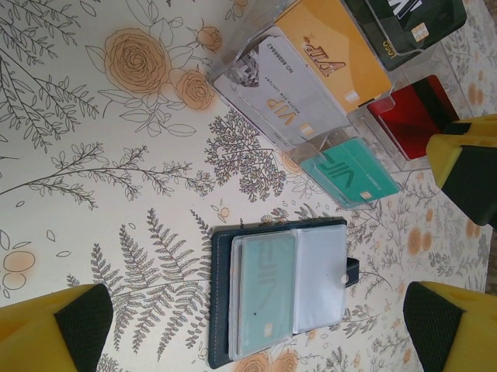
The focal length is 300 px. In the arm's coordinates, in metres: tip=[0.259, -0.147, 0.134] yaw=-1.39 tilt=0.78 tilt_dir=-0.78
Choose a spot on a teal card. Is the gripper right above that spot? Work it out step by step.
Teal card: pixel (347, 170)
Spot straight below the gripper: (135, 238)
Offset right in the picture: about 0.167 m
Offset up in the picture: about 0.041 m
Picture right, in the arm's axes = (cos(yaw), sin(yaw)) = (cos(-1.39), sin(-1.39)) = (0.180, -0.984)
Picture up, in the arm's axes = (-sin(yaw), cos(yaw)) = (0.984, 0.180)
Move = offset right * picture right + offset up * picture up = 0.167 * (0.180, -0.984) + 0.041 * (0.984, 0.180) = (0.070, -0.157) m
Target = tip + move = (0.259, -0.147) + (0.070, -0.157) = (0.329, -0.304) m
Distance to move = sqrt(0.070^2 + (-0.157)^2) = 0.172 m
Lined up (within 0.02 m)? 0.172 >= 0.02, so no
